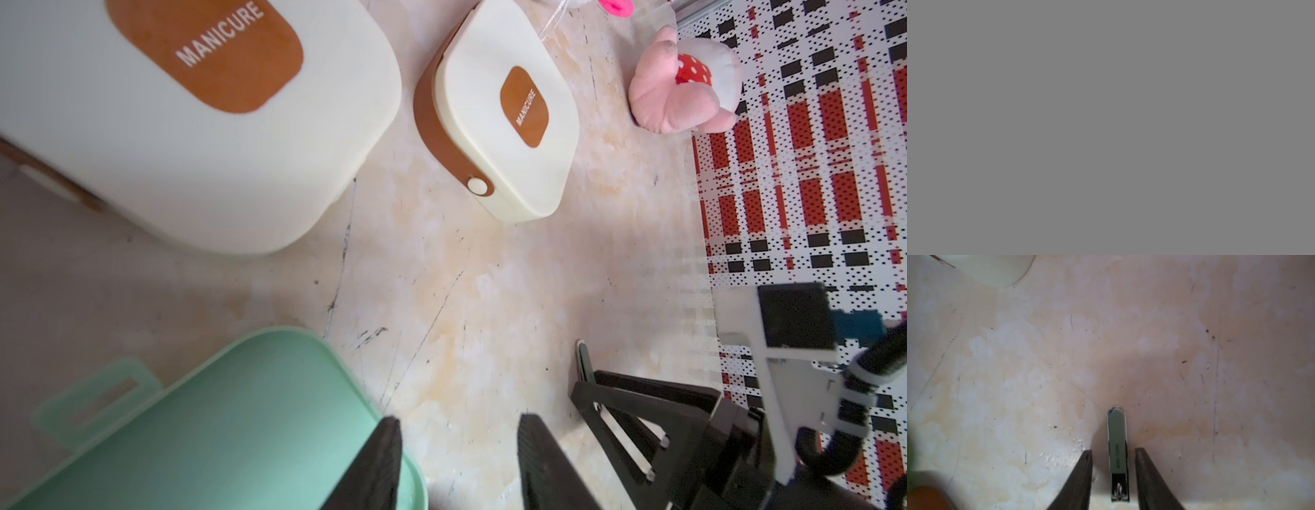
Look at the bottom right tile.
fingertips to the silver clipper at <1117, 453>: 0.6 cm
